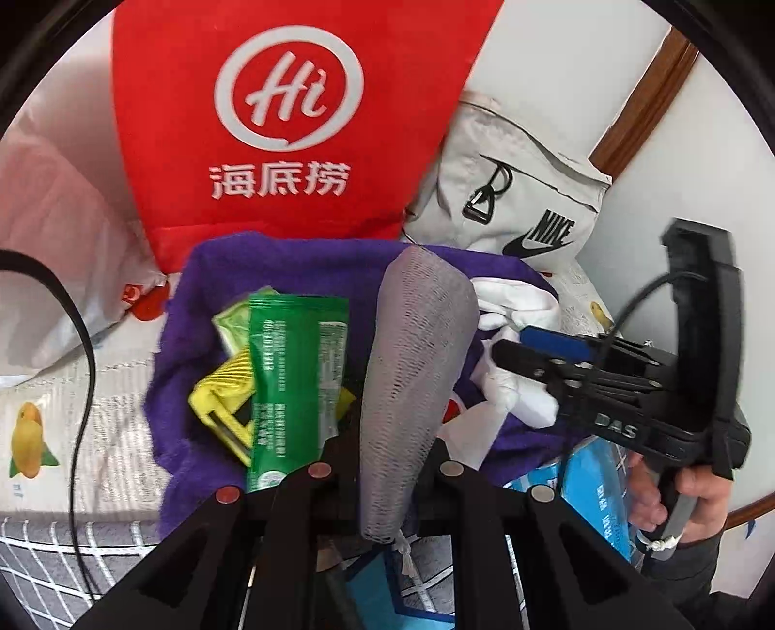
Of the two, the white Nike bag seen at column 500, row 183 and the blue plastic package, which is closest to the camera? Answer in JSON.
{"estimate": "blue plastic package"}
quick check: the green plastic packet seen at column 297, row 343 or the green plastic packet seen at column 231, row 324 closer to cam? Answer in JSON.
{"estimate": "green plastic packet seen at column 297, row 343"}
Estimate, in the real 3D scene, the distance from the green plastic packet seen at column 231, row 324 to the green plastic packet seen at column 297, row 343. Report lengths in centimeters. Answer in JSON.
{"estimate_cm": 6.2}
